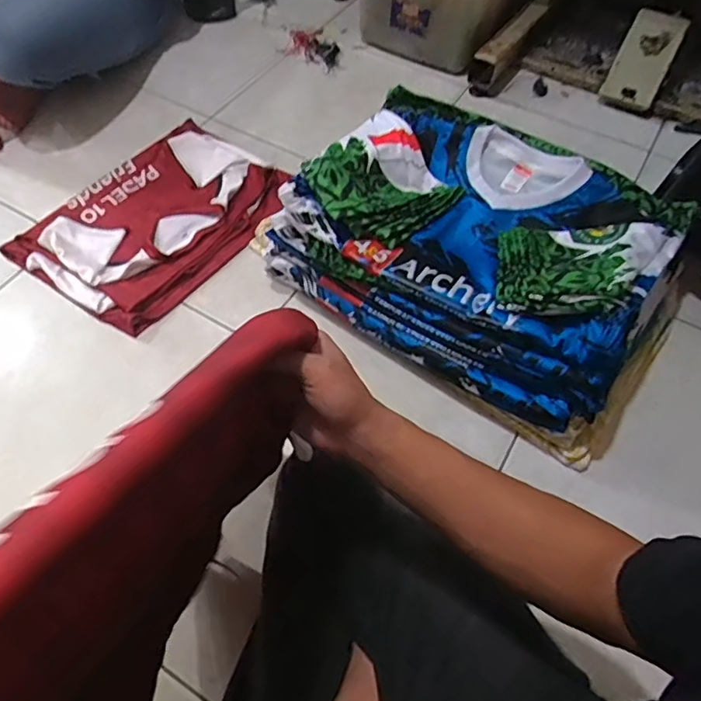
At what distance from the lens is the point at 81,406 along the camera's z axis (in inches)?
30.47

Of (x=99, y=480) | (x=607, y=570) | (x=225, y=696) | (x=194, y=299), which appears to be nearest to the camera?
(x=99, y=480)

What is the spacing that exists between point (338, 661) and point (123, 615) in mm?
238

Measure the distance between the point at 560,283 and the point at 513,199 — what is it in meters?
0.169

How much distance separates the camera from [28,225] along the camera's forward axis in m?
0.951

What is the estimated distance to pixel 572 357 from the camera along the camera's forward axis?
66.9 centimetres

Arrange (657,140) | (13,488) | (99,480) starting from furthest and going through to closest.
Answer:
1. (657,140)
2. (13,488)
3. (99,480)

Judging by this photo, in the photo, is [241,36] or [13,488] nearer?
[13,488]

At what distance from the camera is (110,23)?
1.122m

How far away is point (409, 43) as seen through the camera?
45.82 inches

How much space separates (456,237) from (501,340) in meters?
0.171

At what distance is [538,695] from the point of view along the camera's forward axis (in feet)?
1.708

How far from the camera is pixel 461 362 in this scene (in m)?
0.757

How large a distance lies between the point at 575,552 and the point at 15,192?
3.348ft

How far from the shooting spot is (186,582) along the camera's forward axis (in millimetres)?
617

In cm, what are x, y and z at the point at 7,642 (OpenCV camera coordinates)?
(-28.0, 23.8, 46.9)

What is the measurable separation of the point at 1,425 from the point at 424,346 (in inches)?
23.02

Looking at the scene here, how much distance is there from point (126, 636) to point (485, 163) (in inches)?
29.15

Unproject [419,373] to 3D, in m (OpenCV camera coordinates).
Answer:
(0.097, 0.031, 0.812)

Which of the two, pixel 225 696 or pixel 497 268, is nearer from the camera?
pixel 225 696

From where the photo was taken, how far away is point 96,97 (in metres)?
1.146

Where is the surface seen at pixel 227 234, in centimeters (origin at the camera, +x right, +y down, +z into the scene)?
(-20.5, -19.3, 94.7)
